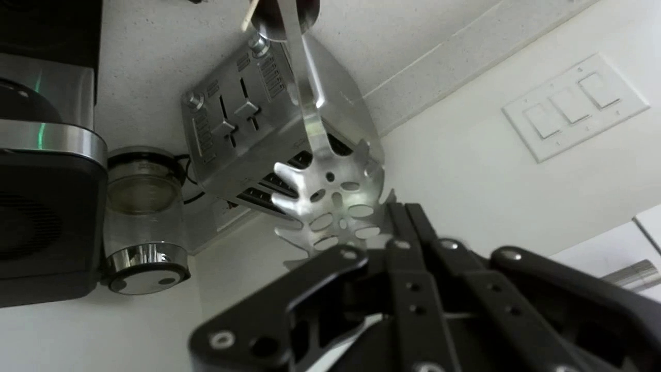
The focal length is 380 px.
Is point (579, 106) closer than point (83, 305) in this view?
Yes

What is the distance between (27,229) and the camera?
1.073 ft

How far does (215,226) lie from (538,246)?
0.687 meters

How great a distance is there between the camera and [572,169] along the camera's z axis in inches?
23.23

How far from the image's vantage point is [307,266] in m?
0.113

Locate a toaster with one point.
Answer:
[278,124]

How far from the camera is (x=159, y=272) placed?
656mm

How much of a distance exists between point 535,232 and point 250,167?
45.2cm

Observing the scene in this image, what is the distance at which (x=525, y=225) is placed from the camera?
23.72 inches

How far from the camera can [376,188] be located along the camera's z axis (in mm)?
183

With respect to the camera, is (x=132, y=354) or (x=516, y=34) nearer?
(x=516, y=34)

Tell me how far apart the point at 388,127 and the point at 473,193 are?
0.219 metres

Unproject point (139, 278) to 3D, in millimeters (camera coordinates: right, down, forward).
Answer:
(-333, 155, 649)

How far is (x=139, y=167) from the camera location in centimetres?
71.3

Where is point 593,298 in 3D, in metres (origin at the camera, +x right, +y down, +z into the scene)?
(0.068, 0.029, 0.099)

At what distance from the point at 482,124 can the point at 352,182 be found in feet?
1.873

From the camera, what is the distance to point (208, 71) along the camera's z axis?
25.03 inches

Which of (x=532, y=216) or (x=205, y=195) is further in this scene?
(x=205, y=195)
